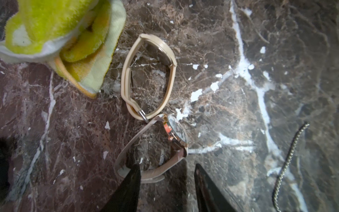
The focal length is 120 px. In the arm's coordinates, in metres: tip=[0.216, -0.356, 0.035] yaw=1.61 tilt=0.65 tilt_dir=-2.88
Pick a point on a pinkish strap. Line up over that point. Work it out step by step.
Pinkish strap: at (169, 163)
Where the gripper would land: (169, 163)
Error right in the image ≈ 0.000 m
Error up in the image ≈ 0.000 m
Image right, in the arm's axes = (cos(yaw), sin(yaw)) = (cos(1.61), sin(1.61)) = (-0.039, 0.999)
Image up, in the arm's axes = (-sin(yaw), cos(yaw)) = (-0.999, -0.039)
Move = error right × image right + error up × image up = 0.000 × (-0.039, 0.999) + 0.000 × (-0.999, -0.039) = (0.000, 0.000) m
Target = tip + move = (0.216, -0.356) + (0.000, 0.000) = (0.216, -0.356) m
Distance to move = √(0.000² + 0.000²) = 0.000 m
Already lined up (within 0.02 m)? 0.000 < 0.02, so yes
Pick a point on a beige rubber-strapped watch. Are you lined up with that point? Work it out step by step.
Beige rubber-strapped watch: at (147, 73)
Where the gripper would land: (169, 163)
Error right in the image ≈ -0.025 m
Error up in the image ≈ 0.085 m
Image right, in the arm's axes = (cos(yaw), sin(yaw)) = (cos(1.61), sin(1.61)) = (-0.039, 0.999)
Image up, in the arm's axes = (-sin(yaw), cos(yaw)) = (-0.999, -0.039)
Move = error right × image right + error up × image up = -0.025 × (-0.039, 0.999) + 0.085 × (-0.999, -0.039) = (-0.084, -0.028) m
Target = tip + move = (0.216, -0.356) + (-0.084, -0.028) = (0.132, -0.384) m
Distance to move = √((-0.084)² + (-0.028)²) = 0.089 m
Lined up (within 0.02 m)? 0.089 ≥ 0.02, so no
